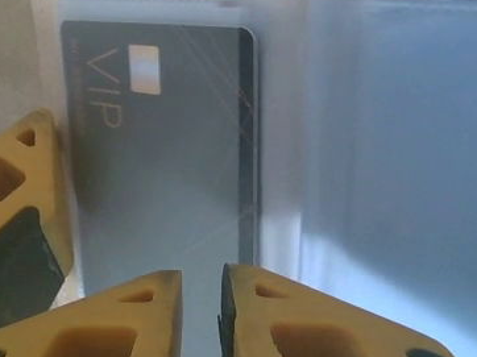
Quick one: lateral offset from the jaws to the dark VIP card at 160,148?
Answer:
Roughly 1 cm to the left for the dark VIP card at 160,148.
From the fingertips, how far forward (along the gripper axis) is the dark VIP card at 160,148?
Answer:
I'd say 3 cm.
